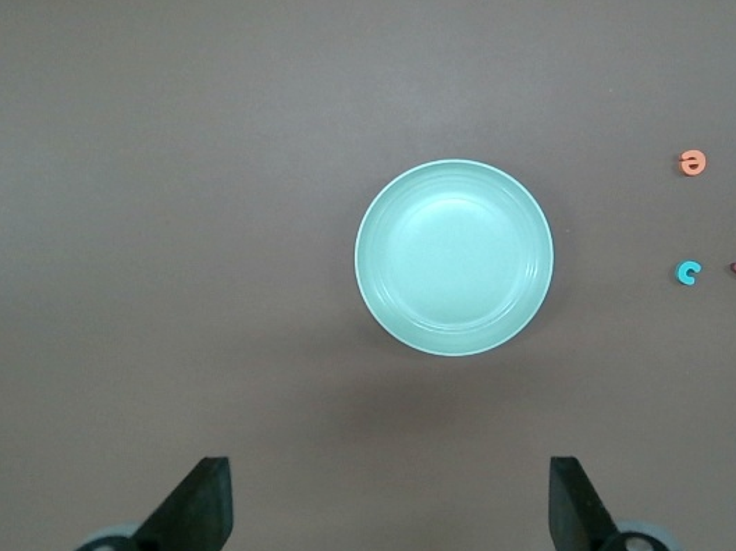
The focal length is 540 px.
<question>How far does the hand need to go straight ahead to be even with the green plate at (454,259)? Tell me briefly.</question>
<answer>The axial distance from the jaws to the green plate at (454,259) is 16 in.</answer>
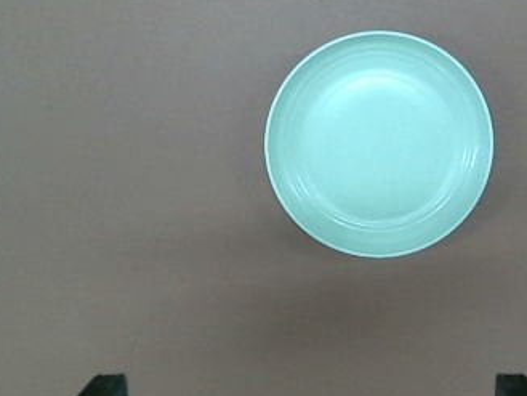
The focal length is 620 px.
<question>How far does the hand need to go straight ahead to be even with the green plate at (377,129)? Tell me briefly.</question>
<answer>The axial distance from the jaws to the green plate at (377,129) is 16 in.</answer>
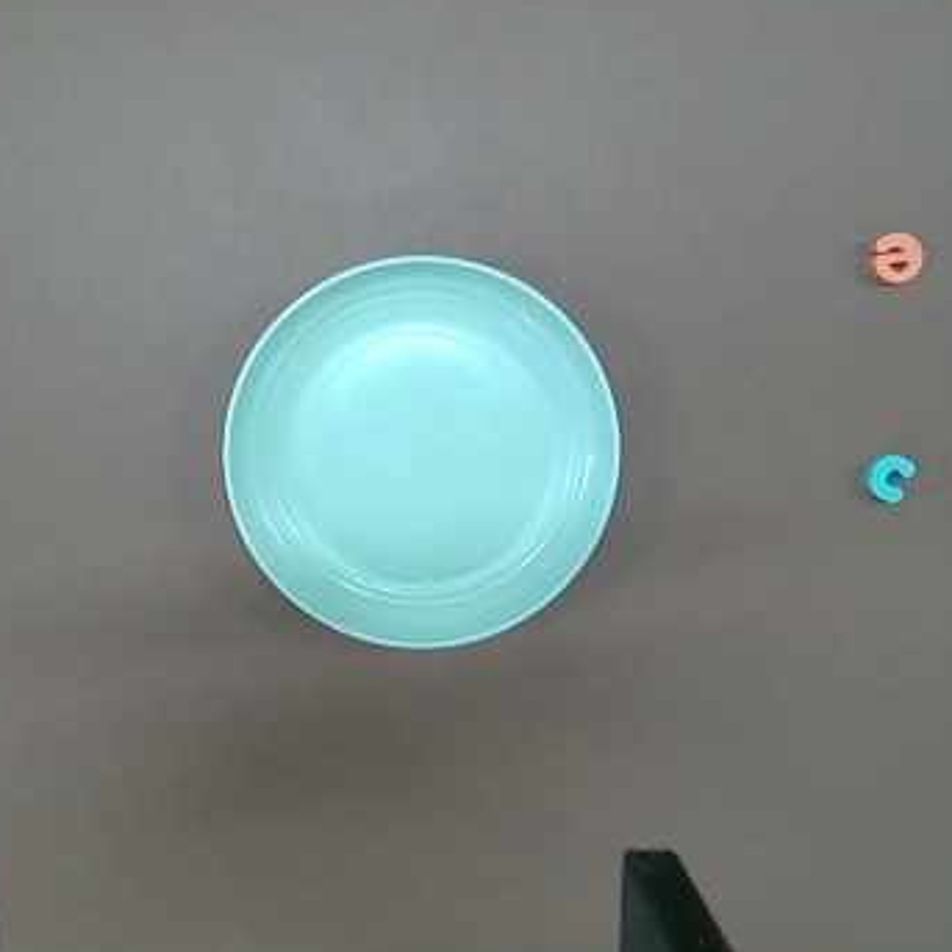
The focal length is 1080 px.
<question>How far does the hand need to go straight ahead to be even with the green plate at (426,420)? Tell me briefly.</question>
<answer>The axial distance from the jaws to the green plate at (426,420) is 16 in.</answer>
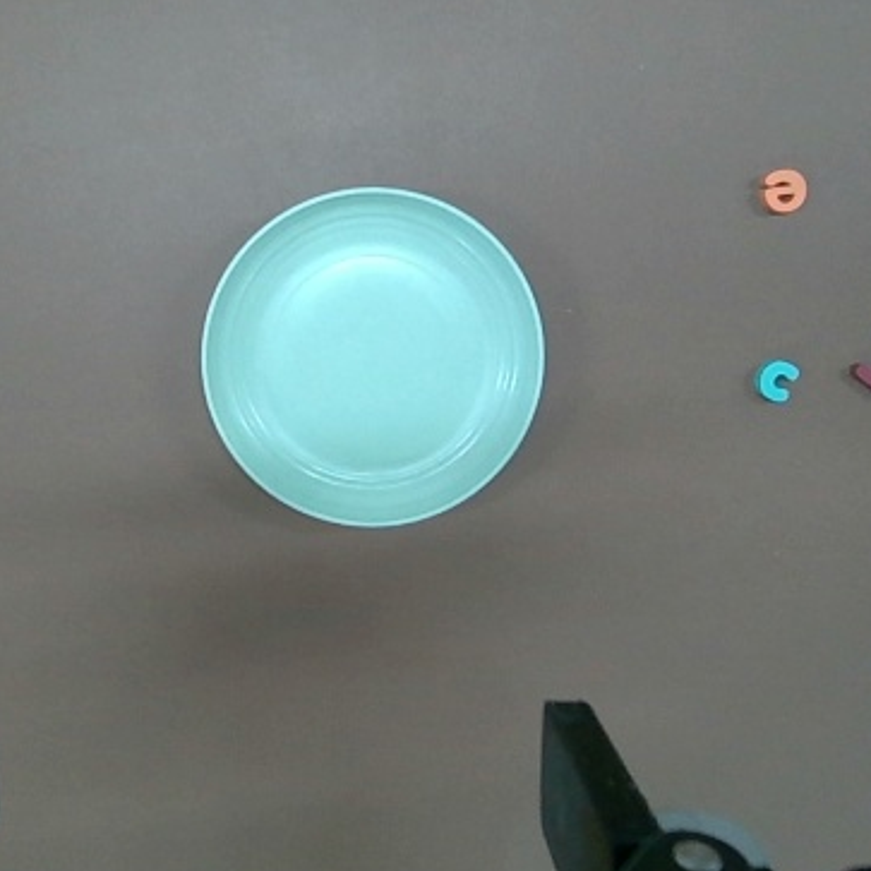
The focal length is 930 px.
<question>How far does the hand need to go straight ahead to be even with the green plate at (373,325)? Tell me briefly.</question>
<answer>The axial distance from the jaws to the green plate at (373,325) is 16 in.</answer>
